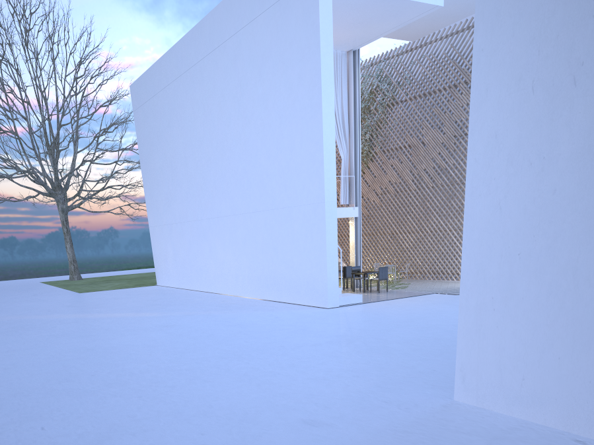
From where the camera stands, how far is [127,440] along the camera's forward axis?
2.79 meters

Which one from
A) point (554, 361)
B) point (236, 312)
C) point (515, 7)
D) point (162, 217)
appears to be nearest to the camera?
point (554, 361)

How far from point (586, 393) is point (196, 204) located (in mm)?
9761

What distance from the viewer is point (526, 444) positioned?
8.06 ft

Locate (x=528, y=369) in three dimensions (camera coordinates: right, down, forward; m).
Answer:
(1.22, 0.73, 2.83)

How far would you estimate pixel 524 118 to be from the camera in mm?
2981

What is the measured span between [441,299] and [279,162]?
3092mm

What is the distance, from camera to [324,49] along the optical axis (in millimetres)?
7949

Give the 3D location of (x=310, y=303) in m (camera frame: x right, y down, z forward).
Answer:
(0.21, 1.12, 8.24)

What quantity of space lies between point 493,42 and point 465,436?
6.23 feet

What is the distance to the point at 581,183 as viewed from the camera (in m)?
2.70

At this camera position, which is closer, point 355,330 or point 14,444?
point 14,444

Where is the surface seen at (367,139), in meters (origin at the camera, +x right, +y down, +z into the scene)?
(1.44, -1.54, 12.70)

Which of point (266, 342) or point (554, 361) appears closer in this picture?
point (554, 361)

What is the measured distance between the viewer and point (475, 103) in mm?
3243

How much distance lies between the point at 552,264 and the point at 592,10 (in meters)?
0.99

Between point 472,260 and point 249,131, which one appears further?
point 249,131

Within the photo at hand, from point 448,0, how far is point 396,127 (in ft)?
9.58

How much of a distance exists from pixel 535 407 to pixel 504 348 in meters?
0.36

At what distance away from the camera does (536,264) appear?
9.35ft

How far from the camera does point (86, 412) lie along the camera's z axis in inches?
133

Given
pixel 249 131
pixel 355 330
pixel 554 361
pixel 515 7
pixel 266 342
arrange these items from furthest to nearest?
1. pixel 249 131
2. pixel 355 330
3. pixel 266 342
4. pixel 515 7
5. pixel 554 361

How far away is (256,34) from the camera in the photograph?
927cm
